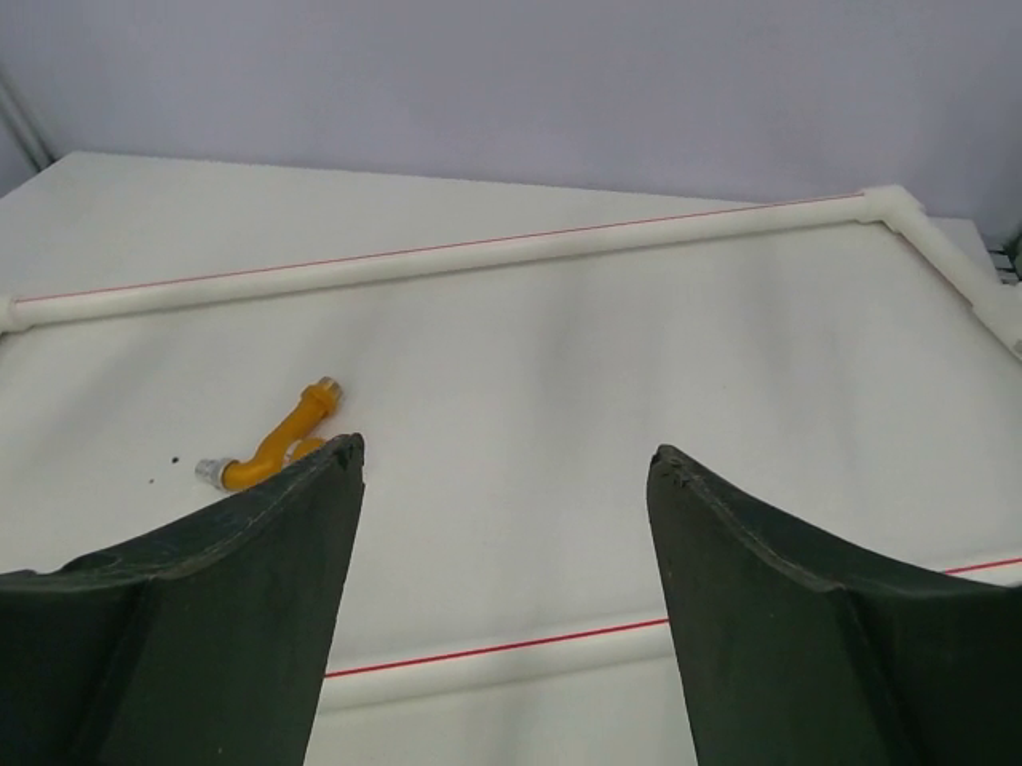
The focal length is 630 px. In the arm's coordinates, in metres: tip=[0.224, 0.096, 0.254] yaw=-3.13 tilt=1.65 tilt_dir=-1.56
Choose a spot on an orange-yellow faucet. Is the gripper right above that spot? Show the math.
Orange-yellow faucet: at (289, 442)
Spot straight below the gripper: (542, 743)
Error right in the image ~ -0.170 m
Error up in the image ~ 0.181 m
Image right, in the arm's axes = (cos(yaw), sin(yaw)) = (cos(-3.13), sin(-3.13)) = (-1.000, -0.012)
Image up, in the arm's axes = (-sin(yaw), cos(yaw)) = (0.012, -1.000)
Move = error right * image right + error up * image up = -0.170 * (-1.000, -0.012) + 0.181 * (0.012, -1.000) = (0.172, -0.179) m
New position = tip + move = (0.224, 0.096) + (0.172, -0.179) = (0.396, -0.083) m
Distance to move = sqrt(0.172**2 + (-0.179)**2) = 0.248 m
Lined up (within 0.02 m)? 0.248 >= 0.02, so no
